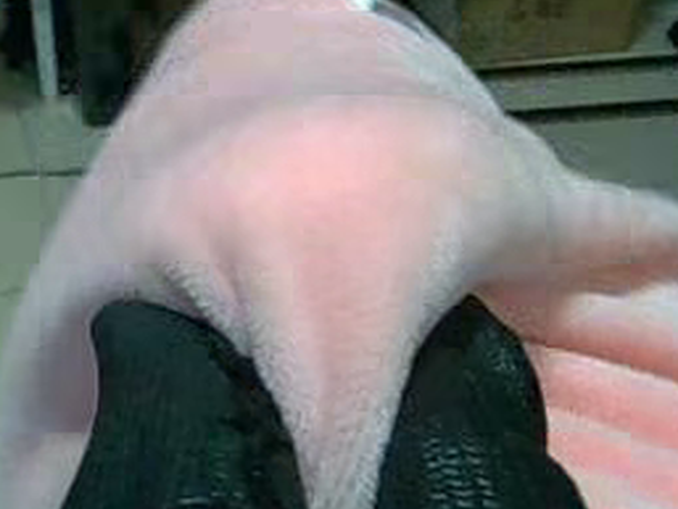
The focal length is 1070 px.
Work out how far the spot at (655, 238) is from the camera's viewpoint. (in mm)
Somewhere near 125 mm.
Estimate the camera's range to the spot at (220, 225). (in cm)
It's 7.8 cm away.
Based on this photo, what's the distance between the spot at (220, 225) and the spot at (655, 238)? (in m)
Best guess: 0.064 m.
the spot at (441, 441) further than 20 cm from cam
no
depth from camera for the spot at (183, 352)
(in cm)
6.8 cm, roughly.
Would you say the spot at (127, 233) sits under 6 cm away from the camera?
no
